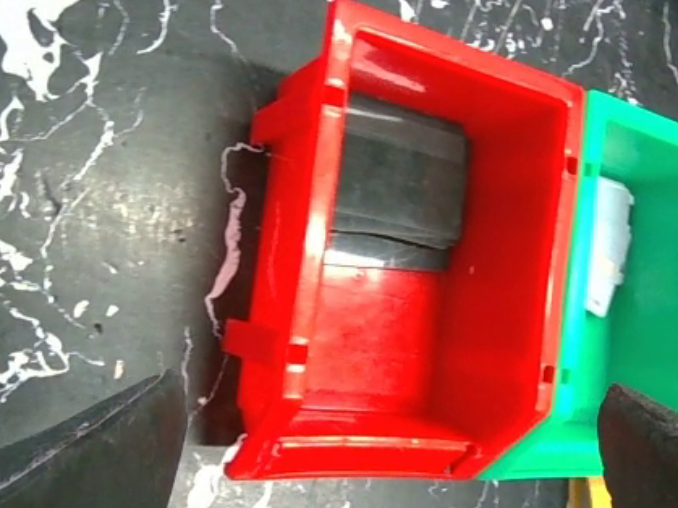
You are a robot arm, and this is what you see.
Operator: Tell me the distance from the viewpoint to the point at <173, 33>.
Robot: 301 millimetres
Operator: Could you estimate how far the point at <427, 246> is from the camera?
Robot: 332 millimetres
Operator: Who's closer to the camera, the point at <377, 432> or the point at <481, 39>?
Robot: the point at <377, 432>
